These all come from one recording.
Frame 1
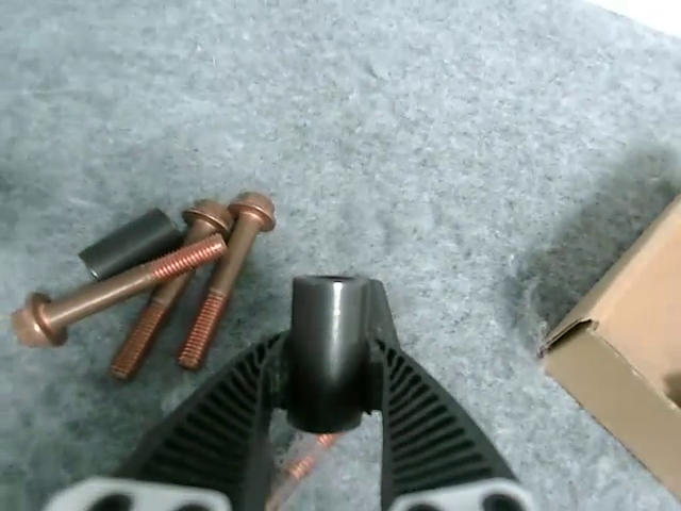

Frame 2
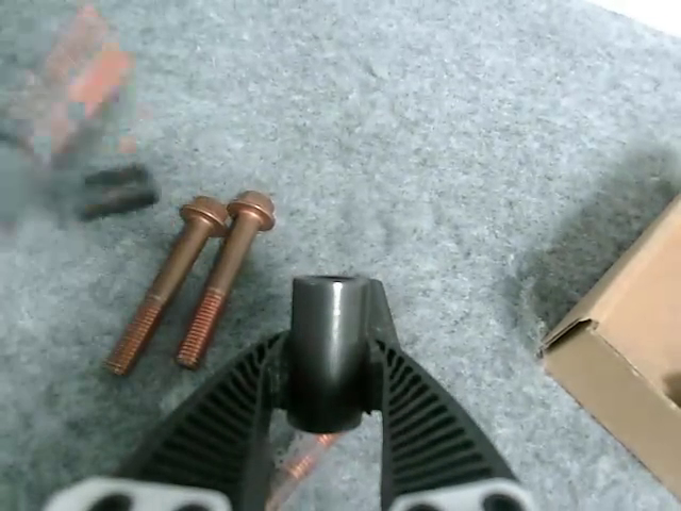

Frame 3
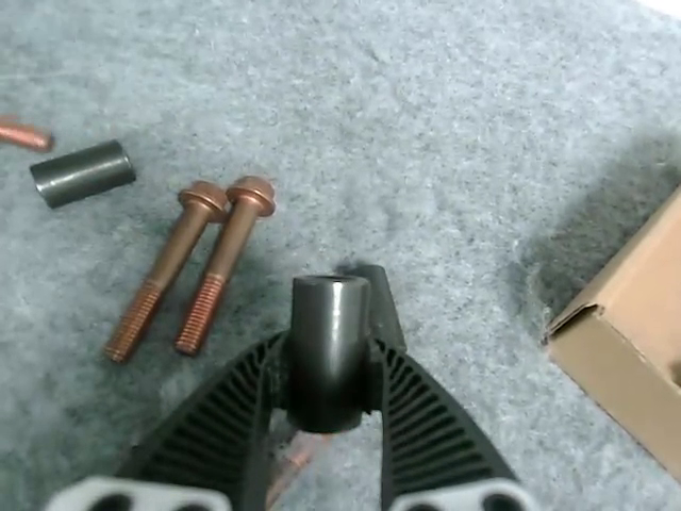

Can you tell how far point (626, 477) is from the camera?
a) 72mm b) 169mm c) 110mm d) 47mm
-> b) 169mm
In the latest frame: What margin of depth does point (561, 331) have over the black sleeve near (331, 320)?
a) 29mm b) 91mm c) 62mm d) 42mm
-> c) 62mm
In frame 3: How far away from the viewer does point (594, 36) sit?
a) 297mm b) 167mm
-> a) 297mm
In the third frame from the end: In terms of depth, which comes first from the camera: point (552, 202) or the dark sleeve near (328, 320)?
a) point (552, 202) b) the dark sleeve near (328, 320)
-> b) the dark sleeve near (328, 320)
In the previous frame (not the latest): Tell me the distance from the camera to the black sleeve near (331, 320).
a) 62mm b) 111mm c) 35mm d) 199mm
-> b) 111mm
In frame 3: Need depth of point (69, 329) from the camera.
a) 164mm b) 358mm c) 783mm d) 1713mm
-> a) 164mm
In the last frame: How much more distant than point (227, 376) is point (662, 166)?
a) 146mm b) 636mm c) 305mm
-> a) 146mm
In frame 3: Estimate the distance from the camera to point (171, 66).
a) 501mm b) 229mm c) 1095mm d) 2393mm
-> b) 229mm
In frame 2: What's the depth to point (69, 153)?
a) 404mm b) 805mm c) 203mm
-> c) 203mm
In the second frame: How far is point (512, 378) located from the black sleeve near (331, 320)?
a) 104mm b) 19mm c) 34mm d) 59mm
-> a) 104mm
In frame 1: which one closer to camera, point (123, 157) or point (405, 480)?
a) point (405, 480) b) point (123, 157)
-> a) point (405, 480)
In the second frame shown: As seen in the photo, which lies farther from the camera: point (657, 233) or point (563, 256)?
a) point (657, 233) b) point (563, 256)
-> b) point (563, 256)
